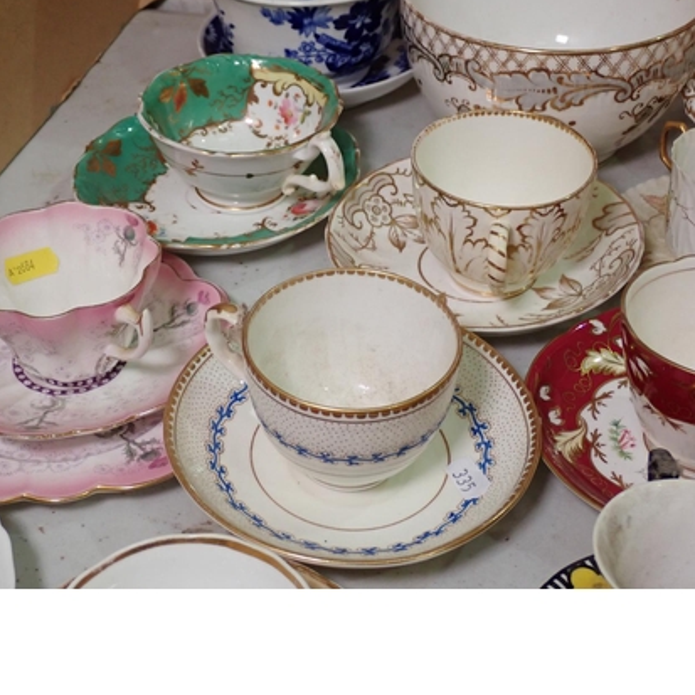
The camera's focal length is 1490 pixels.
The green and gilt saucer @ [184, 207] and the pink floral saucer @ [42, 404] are 156 millimetres apart.
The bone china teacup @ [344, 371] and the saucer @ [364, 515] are 71 millimetres apart.
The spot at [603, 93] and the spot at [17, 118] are 319 millimetres apart.
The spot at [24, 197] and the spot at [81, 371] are 173 millimetres apart.
